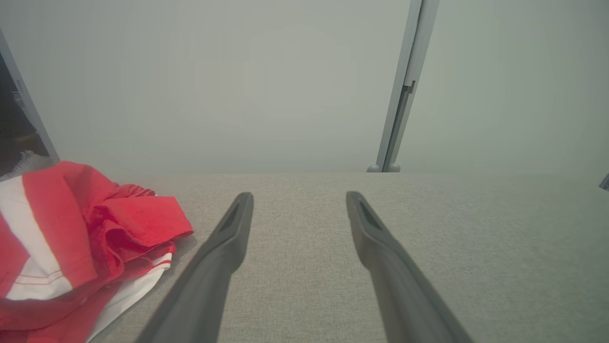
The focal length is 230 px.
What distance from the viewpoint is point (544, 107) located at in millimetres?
731

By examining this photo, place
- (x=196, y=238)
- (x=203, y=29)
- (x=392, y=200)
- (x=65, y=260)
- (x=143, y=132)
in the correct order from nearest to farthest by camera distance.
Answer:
(x=65, y=260)
(x=196, y=238)
(x=392, y=200)
(x=203, y=29)
(x=143, y=132)

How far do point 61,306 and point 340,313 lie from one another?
0.741 ft

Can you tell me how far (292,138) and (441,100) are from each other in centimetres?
46.0

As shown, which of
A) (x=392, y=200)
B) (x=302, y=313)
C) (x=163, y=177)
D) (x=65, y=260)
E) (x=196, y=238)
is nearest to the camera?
(x=65, y=260)

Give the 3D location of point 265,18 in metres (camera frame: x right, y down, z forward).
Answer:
(-0.090, -0.361, 0.561)

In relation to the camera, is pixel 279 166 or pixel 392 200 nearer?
pixel 392 200

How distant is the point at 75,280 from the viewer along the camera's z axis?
6.14 inches

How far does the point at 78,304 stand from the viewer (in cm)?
17.7

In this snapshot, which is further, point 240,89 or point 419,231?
point 240,89

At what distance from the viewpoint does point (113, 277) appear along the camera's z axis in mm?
192

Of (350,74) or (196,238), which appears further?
(350,74)

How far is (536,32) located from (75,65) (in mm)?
1202

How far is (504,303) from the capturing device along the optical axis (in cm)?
22.2

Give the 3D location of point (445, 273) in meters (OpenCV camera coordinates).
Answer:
(0.156, 0.112, 0.250)

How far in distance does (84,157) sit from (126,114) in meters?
0.19

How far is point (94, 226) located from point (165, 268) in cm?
7.4

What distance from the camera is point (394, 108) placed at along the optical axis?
27.56 inches

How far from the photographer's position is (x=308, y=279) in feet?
0.78

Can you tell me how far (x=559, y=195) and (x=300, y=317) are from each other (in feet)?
1.81

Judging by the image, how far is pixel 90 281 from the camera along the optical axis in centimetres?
16.6

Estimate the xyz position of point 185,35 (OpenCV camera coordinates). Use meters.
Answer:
(-0.278, -0.319, 0.554)

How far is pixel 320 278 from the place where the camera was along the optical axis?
0.781 feet
